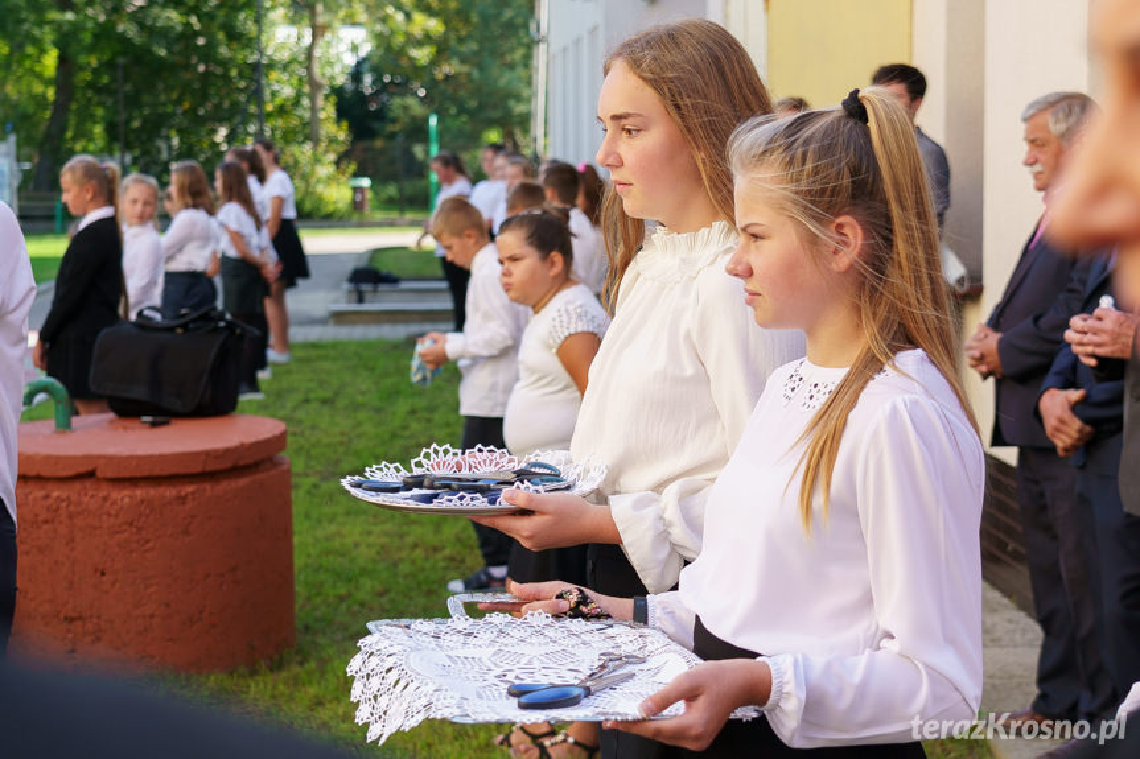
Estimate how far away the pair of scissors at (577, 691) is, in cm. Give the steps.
Edges: (517, 702), (644, 661)
Actual size across the view: about 16.6 cm
Size in pixels = sqrt((644 - 517)^2 + (702 - 661)^2) = 133 px
Focal length: about 1380 px
Depth = focal length * actual size / size in pixels = 1380 * 16.6 / 133 = 172.2 cm
